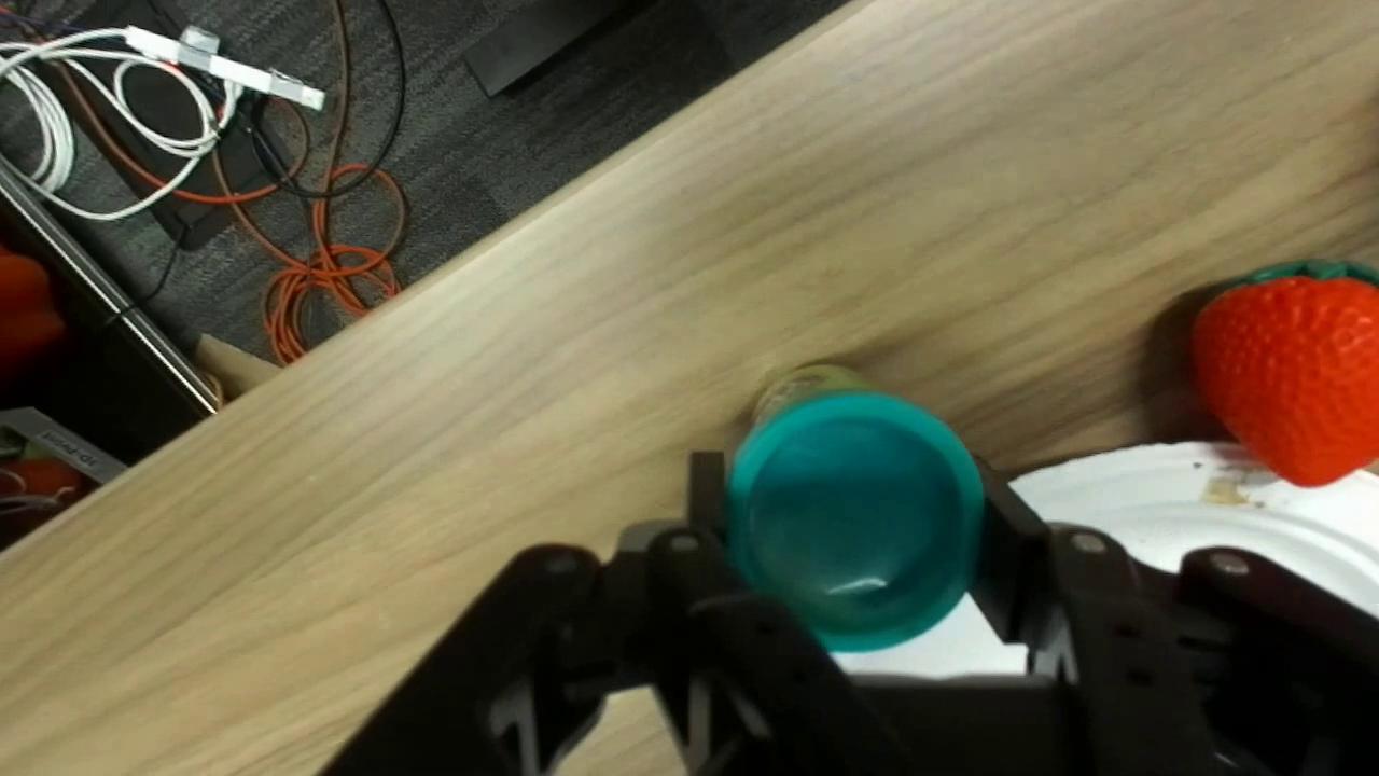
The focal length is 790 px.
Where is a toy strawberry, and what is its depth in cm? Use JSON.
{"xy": [1285, 332], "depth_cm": 16.3}
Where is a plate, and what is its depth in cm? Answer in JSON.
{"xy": [1185, 497], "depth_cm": 19.0}
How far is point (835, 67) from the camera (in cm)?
18.4
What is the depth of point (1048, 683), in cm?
9.8
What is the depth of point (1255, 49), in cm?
17.9
